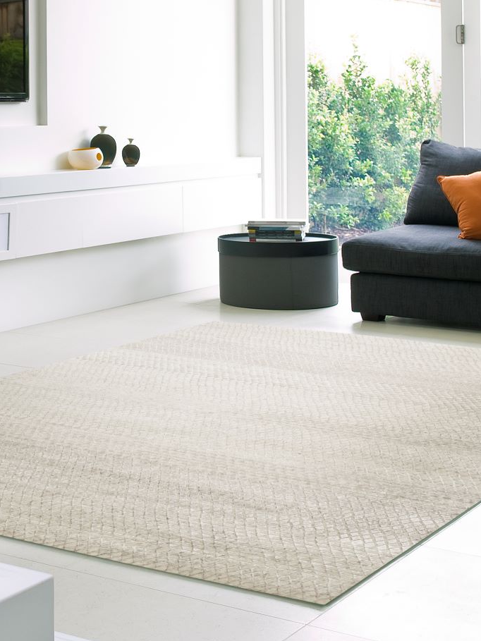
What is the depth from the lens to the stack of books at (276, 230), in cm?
640.6
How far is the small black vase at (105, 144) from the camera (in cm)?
618.8
